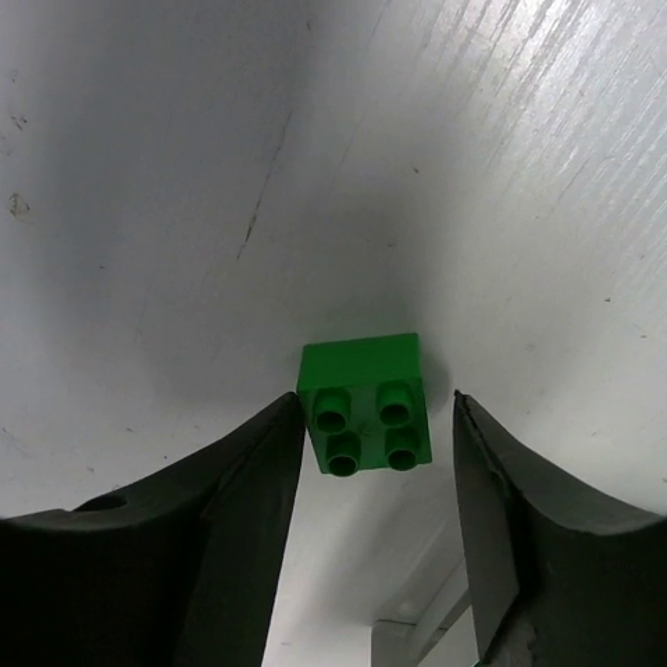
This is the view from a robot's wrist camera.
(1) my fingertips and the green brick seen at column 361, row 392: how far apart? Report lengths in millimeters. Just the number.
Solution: 14
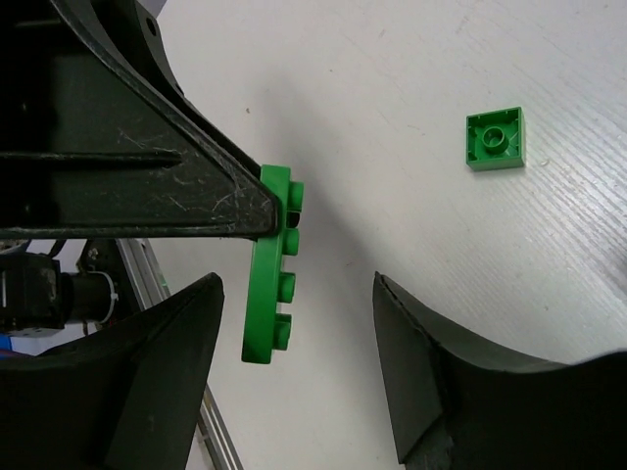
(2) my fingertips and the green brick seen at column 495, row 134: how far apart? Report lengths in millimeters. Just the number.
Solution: 174
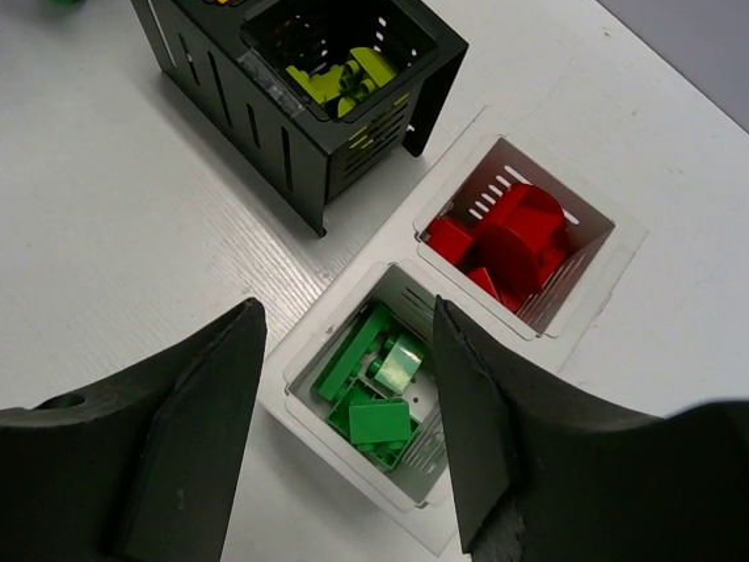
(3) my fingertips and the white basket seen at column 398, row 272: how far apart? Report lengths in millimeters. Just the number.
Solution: 98
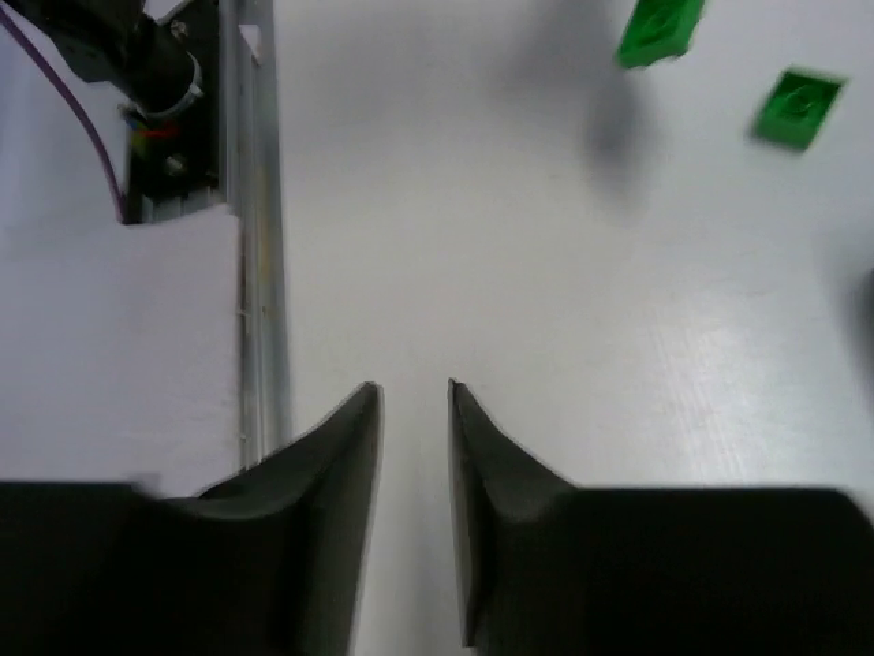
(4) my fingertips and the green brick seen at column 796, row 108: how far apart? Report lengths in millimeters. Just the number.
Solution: 287
